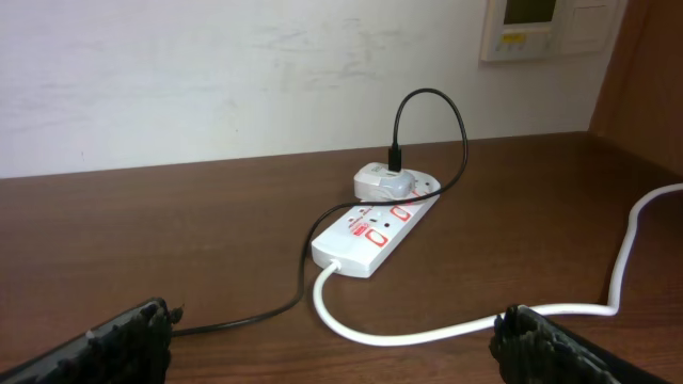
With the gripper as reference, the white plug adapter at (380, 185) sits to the right.
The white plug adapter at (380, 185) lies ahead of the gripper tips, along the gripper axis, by twenty-nine centimetres.
